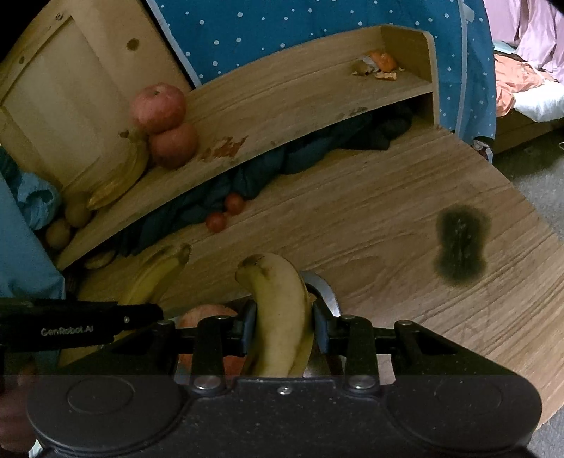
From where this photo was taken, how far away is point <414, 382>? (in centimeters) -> Somewhere near 5.2 centimeters.
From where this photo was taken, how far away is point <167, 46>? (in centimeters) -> Somewhere near 26.1 centimeters.
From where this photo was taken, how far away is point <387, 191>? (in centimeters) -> Somewhere near 27.0 centimeters.
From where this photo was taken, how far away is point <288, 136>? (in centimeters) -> Somewhere near 28.4 centimeters.
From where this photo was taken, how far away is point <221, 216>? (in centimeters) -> Somewhere near 32.3 centimeters.
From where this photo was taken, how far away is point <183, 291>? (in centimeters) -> Somewhere near 28.9 centimeters.
